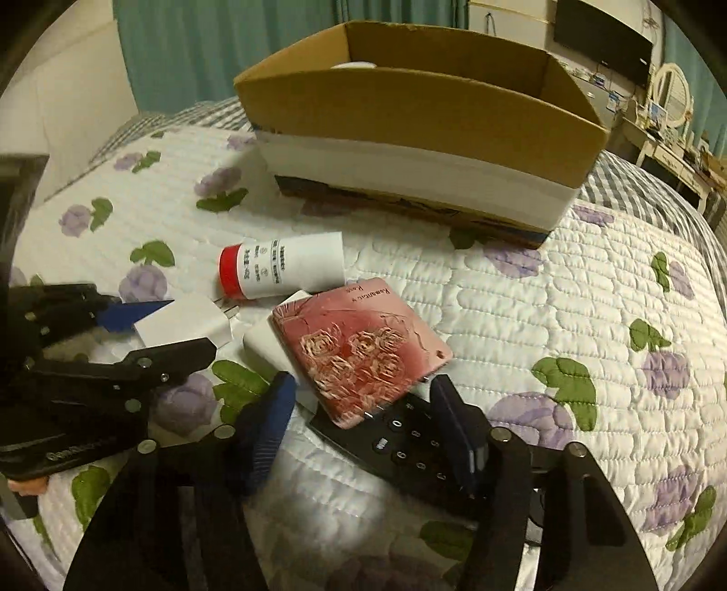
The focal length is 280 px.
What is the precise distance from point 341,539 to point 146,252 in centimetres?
24.5

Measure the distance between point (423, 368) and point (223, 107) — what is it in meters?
0.49

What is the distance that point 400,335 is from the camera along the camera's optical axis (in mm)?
131

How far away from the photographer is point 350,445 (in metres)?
0.10

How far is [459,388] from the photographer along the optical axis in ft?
0.41

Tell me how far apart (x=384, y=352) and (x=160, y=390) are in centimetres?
11.8

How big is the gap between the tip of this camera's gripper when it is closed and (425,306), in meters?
0.06

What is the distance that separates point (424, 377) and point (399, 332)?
24 mm

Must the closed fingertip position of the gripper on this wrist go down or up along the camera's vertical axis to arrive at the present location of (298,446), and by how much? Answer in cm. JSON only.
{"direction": "down", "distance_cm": 2.5}

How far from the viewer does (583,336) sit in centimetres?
12.7

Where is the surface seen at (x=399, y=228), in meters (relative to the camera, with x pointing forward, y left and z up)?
(0.190, -0.026, 0.053)

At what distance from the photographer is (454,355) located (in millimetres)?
136

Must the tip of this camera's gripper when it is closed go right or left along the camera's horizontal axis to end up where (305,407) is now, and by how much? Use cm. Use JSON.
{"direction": "left", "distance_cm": 2.7}

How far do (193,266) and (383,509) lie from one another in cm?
19.3

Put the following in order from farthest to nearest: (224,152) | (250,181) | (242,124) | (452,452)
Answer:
(242,124), (224,152), (250,181), (452,452)

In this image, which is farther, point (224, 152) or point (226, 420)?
point (224, 152)

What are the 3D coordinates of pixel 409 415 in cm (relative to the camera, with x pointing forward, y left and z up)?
(11.1, -2.0, -4.6)

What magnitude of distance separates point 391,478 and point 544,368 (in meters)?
0.10

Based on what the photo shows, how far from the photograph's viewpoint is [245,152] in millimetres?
246

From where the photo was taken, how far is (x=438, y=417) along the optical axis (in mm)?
97

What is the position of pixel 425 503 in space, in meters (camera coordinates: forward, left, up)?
(0.089, -0.025, -0.078)

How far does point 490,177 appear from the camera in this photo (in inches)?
5.24

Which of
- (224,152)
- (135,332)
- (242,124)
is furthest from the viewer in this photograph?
(242,124)

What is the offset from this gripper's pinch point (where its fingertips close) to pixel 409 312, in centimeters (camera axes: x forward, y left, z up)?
(1.5, -2.3, 3.3)

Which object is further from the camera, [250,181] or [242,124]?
[242,124]

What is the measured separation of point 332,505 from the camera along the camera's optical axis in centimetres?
8.8

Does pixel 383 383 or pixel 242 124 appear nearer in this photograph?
pixel 383 383
